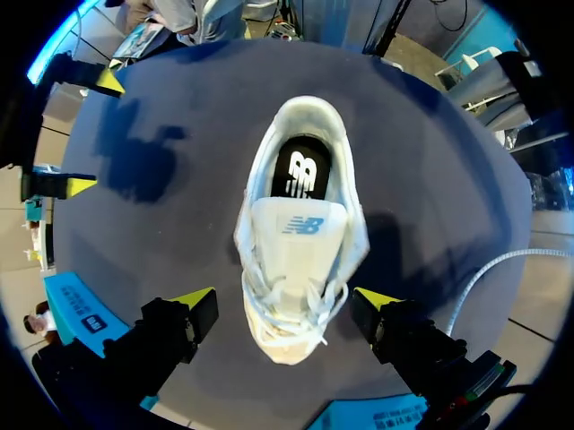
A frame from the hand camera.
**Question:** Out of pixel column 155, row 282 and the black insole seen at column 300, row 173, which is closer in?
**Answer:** black insole seen at column 300, row 173

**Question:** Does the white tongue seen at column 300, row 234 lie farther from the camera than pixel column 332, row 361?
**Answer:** No

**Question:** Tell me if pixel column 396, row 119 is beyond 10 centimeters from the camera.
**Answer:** Yes

